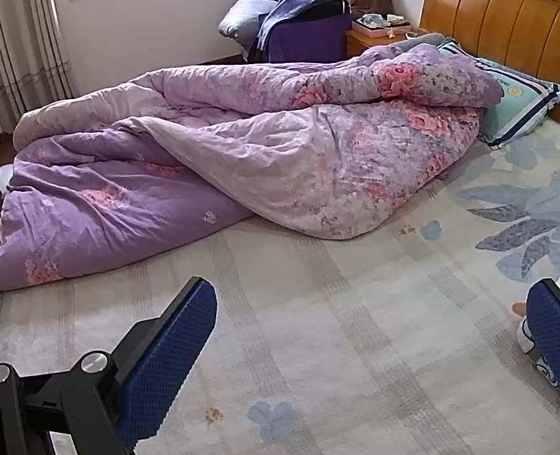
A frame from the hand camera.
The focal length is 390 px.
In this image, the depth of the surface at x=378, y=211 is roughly 37.3 in.
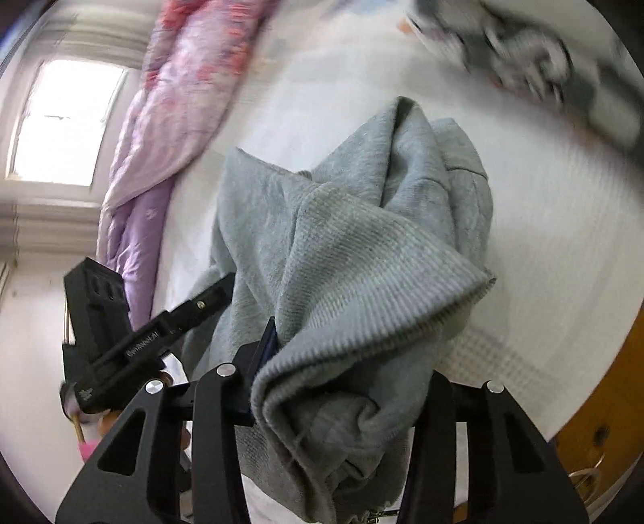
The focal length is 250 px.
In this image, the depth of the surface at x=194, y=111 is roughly 18.2 in.
